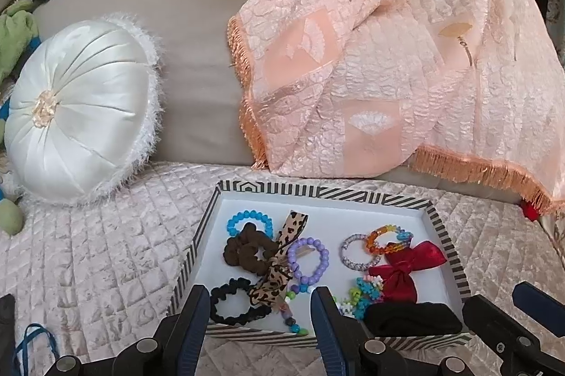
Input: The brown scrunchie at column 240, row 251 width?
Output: 59 millimeters
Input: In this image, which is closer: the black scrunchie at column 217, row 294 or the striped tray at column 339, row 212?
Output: the black scrunchie
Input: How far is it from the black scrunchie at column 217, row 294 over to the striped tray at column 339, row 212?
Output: 218 millimeters
